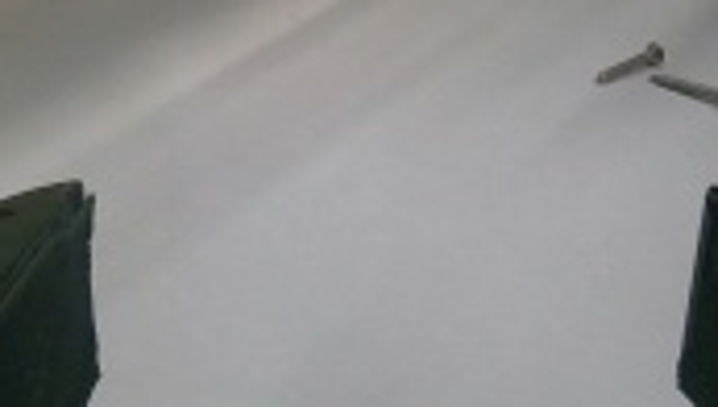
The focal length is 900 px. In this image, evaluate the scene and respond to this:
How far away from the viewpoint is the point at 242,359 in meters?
0.188

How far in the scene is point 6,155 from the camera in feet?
0.723

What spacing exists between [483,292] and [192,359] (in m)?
0.069

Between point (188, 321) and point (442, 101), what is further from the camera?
point (442, 101)

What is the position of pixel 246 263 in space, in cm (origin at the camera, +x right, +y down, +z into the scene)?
(-2.6, 1.4, 20.7)

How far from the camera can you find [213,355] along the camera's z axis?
18.7cm

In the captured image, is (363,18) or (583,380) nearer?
(583,380)

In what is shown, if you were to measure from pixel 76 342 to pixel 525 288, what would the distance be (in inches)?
5.34

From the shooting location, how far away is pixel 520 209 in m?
0.231

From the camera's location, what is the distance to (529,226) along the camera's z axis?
0.747ft

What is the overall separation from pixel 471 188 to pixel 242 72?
0.241 ft

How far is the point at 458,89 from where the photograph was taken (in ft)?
0.864

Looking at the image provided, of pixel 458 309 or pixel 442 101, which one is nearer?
pixel 458 309

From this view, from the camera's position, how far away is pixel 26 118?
0.231 meters

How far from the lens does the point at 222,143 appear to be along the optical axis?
9.23 inches

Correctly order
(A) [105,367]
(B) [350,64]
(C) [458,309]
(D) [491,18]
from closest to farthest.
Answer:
1. (A) [105,367]
2. (C) [458,309]
3. (B) [350,64]
4. (D) [491,18]

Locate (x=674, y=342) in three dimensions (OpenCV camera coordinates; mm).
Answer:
(71, 32, 207)

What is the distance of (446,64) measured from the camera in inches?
10.68

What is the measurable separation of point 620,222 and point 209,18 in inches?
5.22

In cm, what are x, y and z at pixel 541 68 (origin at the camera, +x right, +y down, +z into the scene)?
(5.4, -4.0, 27.6)

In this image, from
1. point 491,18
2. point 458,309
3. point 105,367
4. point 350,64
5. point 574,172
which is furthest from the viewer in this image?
point 491,18

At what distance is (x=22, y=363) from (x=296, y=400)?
0.353ft

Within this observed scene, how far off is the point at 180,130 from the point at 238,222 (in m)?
0.036
